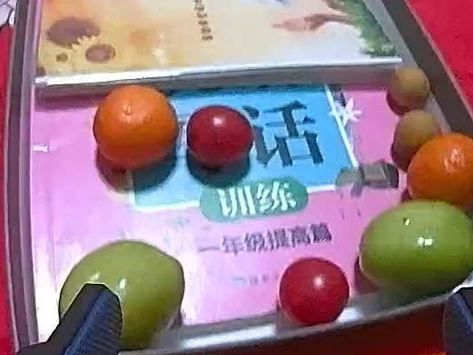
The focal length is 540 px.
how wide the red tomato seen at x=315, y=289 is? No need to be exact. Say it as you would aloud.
Twenty-eight millimetres
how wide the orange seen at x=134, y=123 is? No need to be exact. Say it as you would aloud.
Thirty-eight millimetres
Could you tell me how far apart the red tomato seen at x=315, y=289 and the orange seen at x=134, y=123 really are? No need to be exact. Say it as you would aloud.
One hundred four millimetres
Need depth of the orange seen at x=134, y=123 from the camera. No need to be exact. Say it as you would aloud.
Two hundred twenty-nine millimetres
